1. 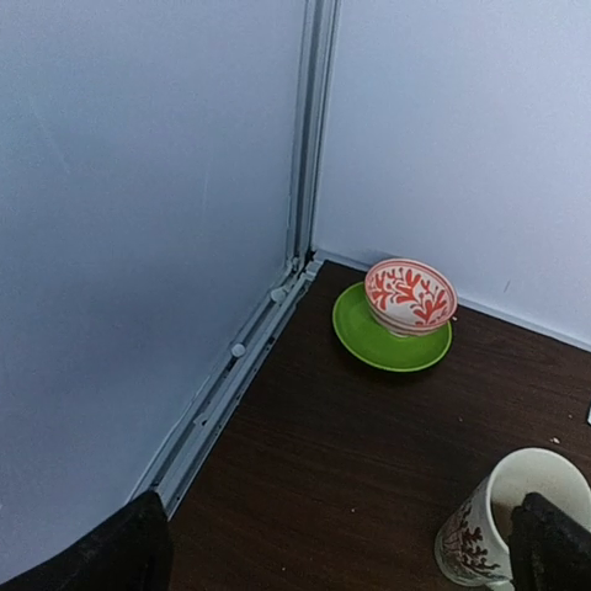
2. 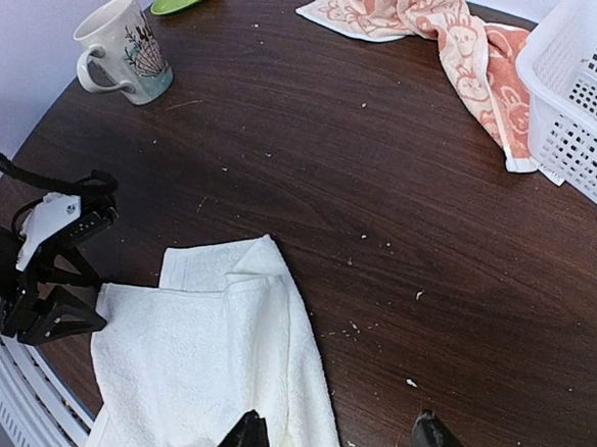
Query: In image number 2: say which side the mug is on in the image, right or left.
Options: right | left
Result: left
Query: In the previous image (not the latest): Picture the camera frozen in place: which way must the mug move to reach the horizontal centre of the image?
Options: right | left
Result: left
